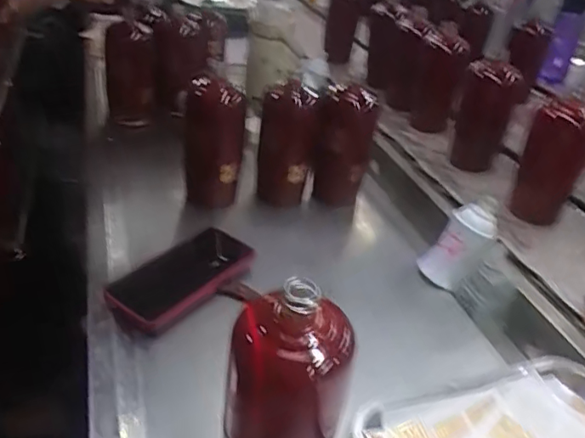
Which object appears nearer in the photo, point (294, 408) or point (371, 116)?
point (294, 408)

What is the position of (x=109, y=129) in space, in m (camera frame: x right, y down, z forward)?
(-0.322, -0.158, 0.950)

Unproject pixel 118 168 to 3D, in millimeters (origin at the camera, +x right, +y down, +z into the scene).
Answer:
(-358, -104, 1113)

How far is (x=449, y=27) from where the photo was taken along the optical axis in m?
0.952

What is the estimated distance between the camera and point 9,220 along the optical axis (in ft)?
3.212

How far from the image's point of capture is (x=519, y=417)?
0.493m

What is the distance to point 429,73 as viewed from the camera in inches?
39.28

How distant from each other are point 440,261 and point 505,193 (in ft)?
0.837

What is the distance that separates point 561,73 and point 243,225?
3.725 feet

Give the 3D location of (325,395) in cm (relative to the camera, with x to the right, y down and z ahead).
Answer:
(2.1, 11.2, 34.3)

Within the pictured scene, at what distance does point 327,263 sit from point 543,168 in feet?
1.033

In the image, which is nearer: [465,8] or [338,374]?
[338,374]

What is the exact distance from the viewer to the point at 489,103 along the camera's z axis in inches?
33.23

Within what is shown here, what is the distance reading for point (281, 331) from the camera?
0.339 meters

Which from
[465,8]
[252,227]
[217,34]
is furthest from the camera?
[465,8]

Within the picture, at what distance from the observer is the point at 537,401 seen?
1.656 feet

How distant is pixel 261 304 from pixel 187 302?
222 millimetres

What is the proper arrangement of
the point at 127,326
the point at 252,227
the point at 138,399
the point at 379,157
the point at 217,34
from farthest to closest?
the point at 217,34
the point at 379,157
the point at 252,227
the point at 127,326
the point at 138,399

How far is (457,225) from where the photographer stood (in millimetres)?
664

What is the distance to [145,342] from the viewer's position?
52.1cm

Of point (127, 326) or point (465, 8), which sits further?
point (465, 8)

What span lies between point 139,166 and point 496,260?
0.737 meters

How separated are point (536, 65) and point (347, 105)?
2.091ft
